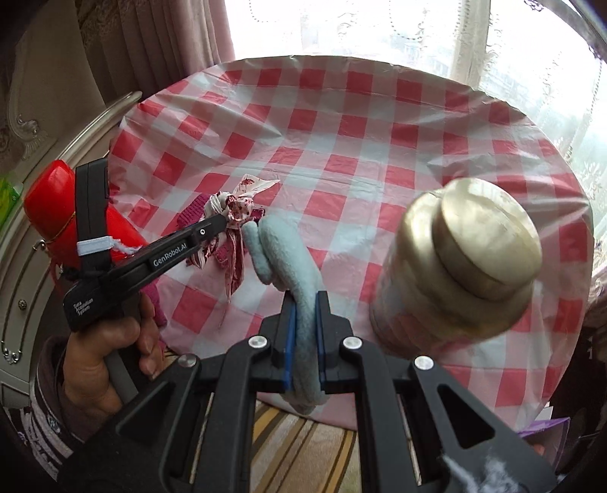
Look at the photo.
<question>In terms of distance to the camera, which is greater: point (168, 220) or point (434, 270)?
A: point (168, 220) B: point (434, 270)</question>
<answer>A</answer>
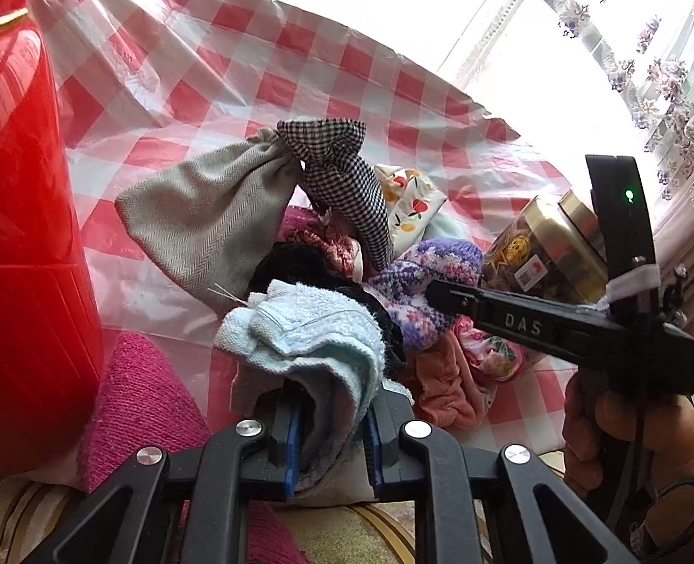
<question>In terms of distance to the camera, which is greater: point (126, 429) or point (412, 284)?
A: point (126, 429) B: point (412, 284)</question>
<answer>B</answer>
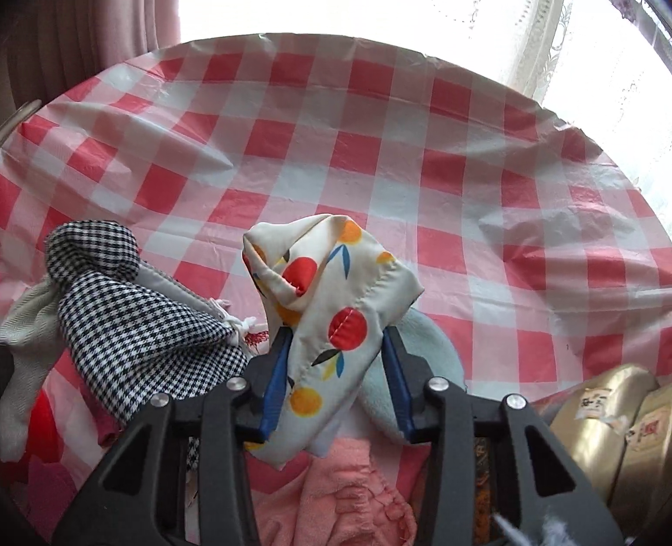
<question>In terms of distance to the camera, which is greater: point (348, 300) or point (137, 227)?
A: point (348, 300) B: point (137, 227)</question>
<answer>B</answer>
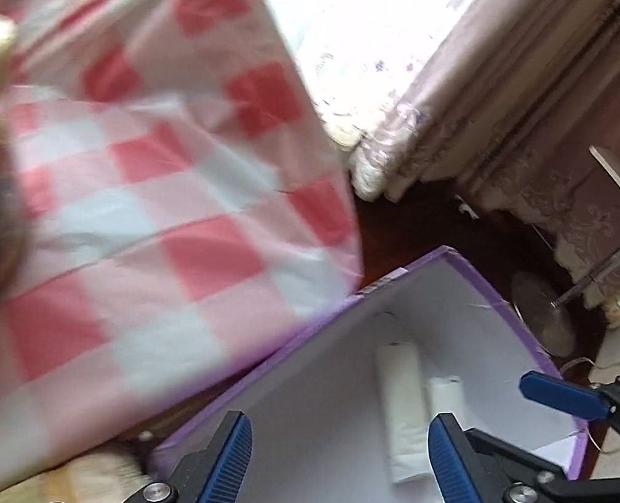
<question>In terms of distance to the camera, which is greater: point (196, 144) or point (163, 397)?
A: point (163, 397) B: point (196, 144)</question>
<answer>B</answer>
